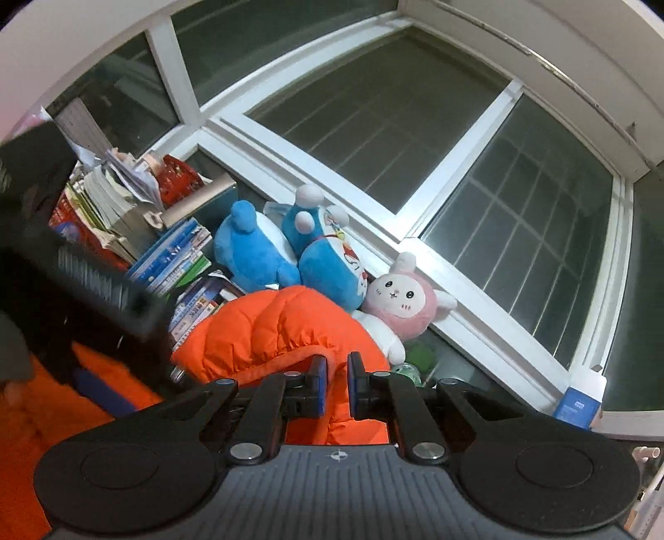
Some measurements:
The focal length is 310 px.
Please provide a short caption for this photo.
A gripper faces a puffy quilted item, plush toys and a pile of books beside a window.
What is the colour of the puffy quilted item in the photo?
Orange
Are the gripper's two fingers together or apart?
The gripper's two fingers are apart, with a gap between them.
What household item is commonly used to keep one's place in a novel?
A bookmark
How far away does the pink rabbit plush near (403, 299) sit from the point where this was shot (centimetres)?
~61.2 centimetres
